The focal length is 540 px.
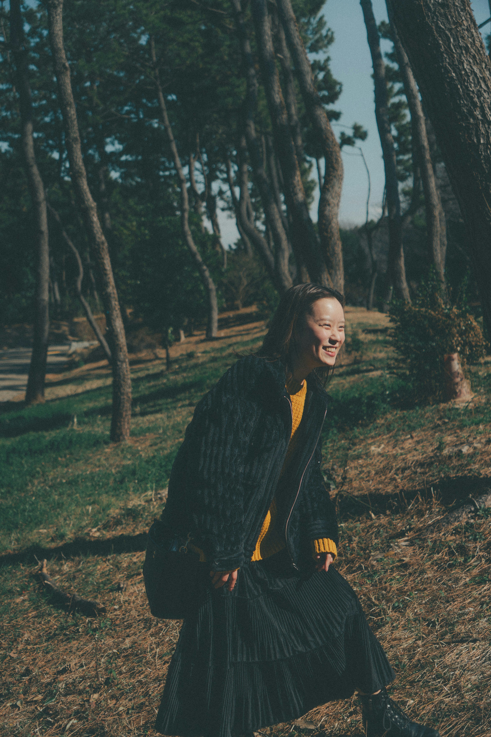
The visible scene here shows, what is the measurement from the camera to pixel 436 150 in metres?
25.2

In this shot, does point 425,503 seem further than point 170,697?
Yes

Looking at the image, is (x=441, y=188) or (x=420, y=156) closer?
(x=420, y=156)

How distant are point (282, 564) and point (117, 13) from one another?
20412 mm

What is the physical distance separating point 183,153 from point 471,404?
23.9m

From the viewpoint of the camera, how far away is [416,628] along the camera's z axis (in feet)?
9.87

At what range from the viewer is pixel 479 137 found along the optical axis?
124 inches

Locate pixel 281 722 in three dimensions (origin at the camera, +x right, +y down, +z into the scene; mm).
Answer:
(146, 1436, 2195)

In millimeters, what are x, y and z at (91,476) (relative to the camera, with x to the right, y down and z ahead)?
(-2158, 1513, 7578)

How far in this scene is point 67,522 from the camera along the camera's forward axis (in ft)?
19.0

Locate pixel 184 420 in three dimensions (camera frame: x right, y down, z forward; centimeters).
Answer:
(-115, 99, 1023)

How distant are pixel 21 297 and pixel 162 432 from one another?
44.0m

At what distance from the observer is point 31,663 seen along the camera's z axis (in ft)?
11.4

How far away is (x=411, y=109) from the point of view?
43.2 feet

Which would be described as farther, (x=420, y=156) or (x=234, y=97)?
(x=234, y=97)

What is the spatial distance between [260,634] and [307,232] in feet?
33.3

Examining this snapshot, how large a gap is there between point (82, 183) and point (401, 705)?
8.62m

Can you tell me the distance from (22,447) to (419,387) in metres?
7.03

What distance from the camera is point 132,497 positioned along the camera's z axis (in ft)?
20.8

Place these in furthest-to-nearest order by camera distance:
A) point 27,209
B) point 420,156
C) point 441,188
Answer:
point 27,209
point 441,188
point 420,156

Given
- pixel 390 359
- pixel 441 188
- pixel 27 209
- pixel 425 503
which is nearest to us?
pixel 425 503

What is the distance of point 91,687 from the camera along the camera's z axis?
312 cm

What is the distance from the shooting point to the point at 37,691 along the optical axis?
125 inches
